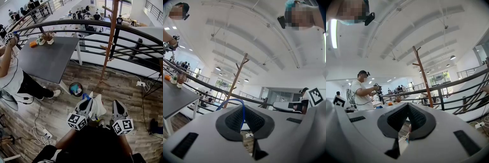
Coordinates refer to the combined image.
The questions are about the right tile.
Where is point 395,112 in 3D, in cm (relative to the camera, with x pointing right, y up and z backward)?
(-1.9, -4.9, -6.6)

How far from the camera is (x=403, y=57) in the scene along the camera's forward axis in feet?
12.853

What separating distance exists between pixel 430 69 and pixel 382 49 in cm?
612.6

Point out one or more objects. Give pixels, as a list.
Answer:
- coat rack (422, 73)

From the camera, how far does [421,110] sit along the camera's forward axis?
0.225ft

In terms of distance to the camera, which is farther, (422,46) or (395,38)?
(422,46)

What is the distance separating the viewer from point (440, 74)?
228.35 inches

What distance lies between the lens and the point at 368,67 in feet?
10.105

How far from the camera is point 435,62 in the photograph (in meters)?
5.307

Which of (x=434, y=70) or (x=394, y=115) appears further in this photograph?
(x=434, y=70)

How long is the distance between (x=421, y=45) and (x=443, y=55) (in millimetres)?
2917

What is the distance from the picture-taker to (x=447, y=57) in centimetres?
432.4

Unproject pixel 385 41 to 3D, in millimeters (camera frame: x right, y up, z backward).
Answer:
(-1177, 2109, -1991)

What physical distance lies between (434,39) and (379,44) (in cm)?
358.9

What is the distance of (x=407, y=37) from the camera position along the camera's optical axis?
2160mm

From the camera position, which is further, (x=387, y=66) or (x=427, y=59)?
(x=427, y=59)

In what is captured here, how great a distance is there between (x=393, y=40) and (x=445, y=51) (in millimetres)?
4762

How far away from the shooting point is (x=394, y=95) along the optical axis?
5.856 feet
